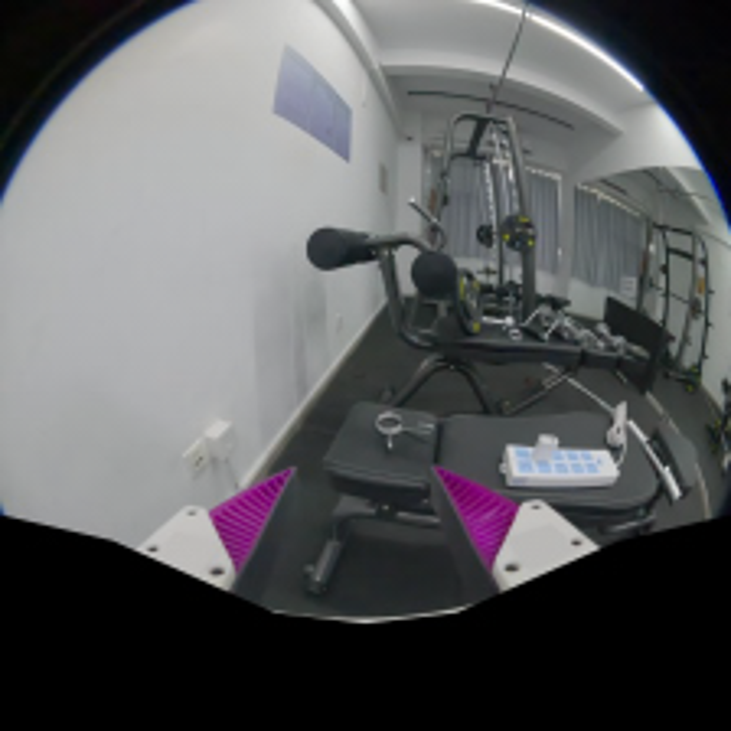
How much depth separates the dark table at x=386, y=491 from the white wall socket at x=210, y=438?
a. 0.14 metres
b. 0.20 metres

b.

how far away is the white wall socket at x=210, y=438 from the dark table at x=386, y=491
a. 0.54 metres
b. 0.38 metres
c. 1.11 metres
d. 0.78 metres

a.

Which is the far one, the surface at x=389, y=171 or the surface at x=458, y=331?
a. the surface at x=389, y=171
b. the surface at x=458, y=331

a.

I'm trying to figure out if the surface at x=327, y=314 or the white power strip at x=559, y=471 is closer to the camera. Which?
a. the surface at x=327, y=314
b. the white power strip at x=559, y=471

b.

Guess how far the surface at x=494, y=461 is from the lens.
a. 0.54 metres
b. 0.79 metres

a.

Give me the depth of the surface at x=435, y=344.
a. 2.14 metres
b. 0.54 metres
c. 0.27 metres
d. 1.08 metres

d.

